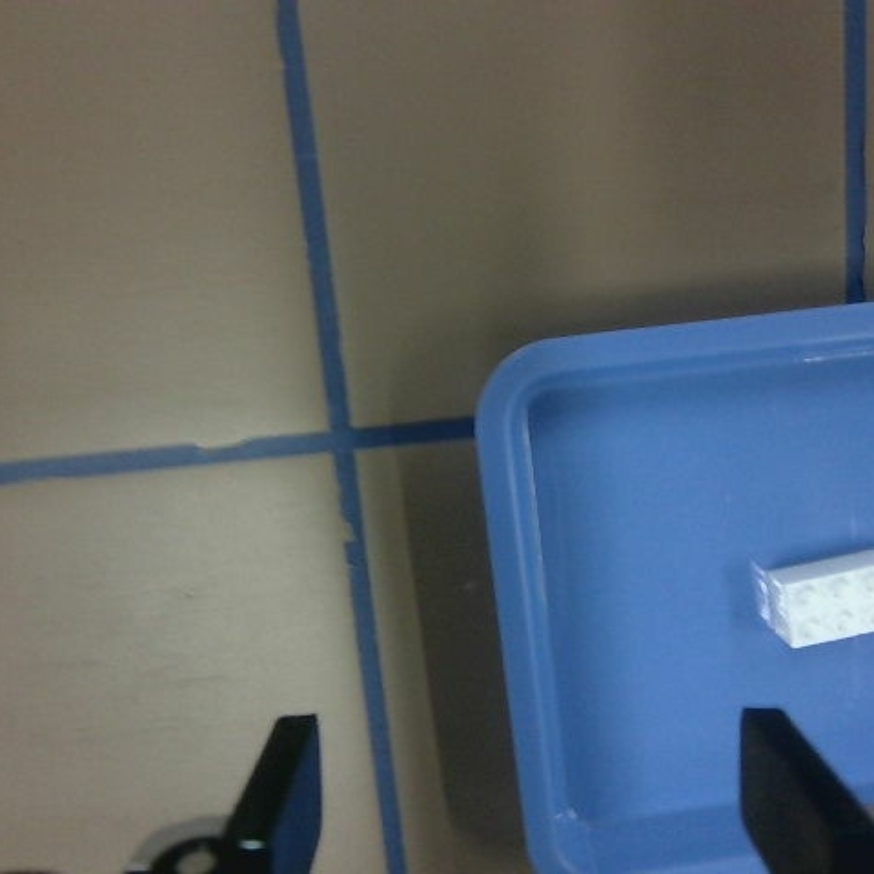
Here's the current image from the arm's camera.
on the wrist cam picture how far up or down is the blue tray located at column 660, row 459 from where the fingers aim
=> 2.2 cm up
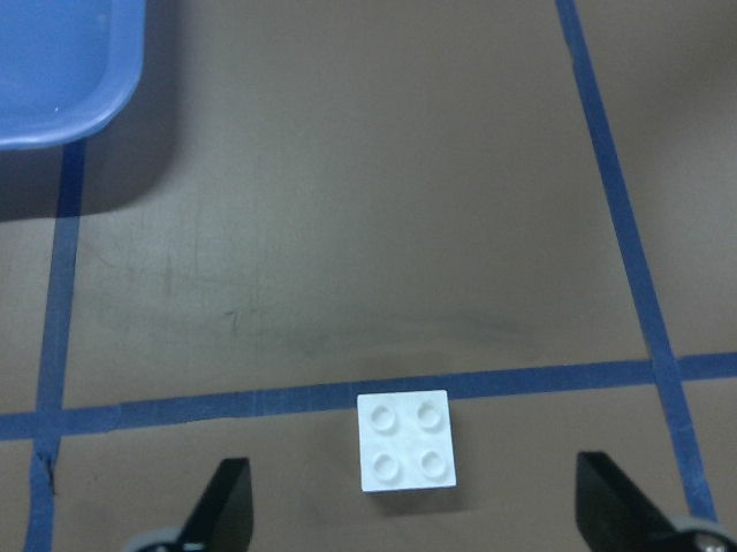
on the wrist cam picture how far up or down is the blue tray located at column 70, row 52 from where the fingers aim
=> 15.3 cm up
